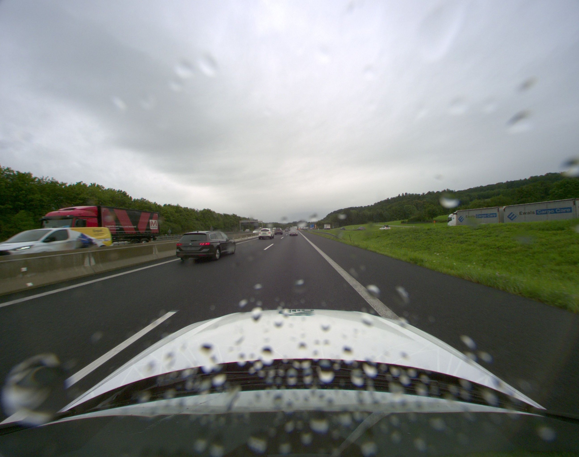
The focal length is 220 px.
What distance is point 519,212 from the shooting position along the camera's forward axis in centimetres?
3153

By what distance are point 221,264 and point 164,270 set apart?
214 centimetres

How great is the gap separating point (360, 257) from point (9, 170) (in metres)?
60.7

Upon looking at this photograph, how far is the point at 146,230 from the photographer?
22.3 meters

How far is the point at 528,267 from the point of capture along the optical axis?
781cm

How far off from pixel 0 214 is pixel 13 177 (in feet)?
24.6

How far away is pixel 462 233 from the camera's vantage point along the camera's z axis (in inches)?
585

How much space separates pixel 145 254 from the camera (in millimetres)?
10500

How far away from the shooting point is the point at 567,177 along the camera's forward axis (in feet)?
195

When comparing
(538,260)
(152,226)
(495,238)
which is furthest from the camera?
(152,226)

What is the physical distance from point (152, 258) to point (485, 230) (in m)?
20.0

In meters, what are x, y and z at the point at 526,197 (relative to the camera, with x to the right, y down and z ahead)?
(68.46, -8.64, 63.67)

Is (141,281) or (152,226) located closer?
(141,281)

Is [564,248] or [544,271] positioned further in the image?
[564,248]

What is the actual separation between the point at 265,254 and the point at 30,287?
8.86m

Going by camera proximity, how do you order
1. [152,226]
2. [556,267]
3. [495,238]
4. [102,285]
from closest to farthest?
[102,285] < [556,267] < [495,238] < [152,226]

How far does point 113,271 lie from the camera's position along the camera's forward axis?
8251mm

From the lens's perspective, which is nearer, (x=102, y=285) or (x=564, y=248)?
(x=102, y=285)

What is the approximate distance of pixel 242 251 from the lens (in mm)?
14861

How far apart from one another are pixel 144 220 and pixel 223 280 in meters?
20.9

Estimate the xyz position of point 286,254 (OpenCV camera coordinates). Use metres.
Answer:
(-0.39, 1.60, 12.67)

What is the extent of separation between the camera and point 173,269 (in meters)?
8.57

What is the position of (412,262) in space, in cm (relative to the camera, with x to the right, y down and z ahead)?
(512, 148, 929)
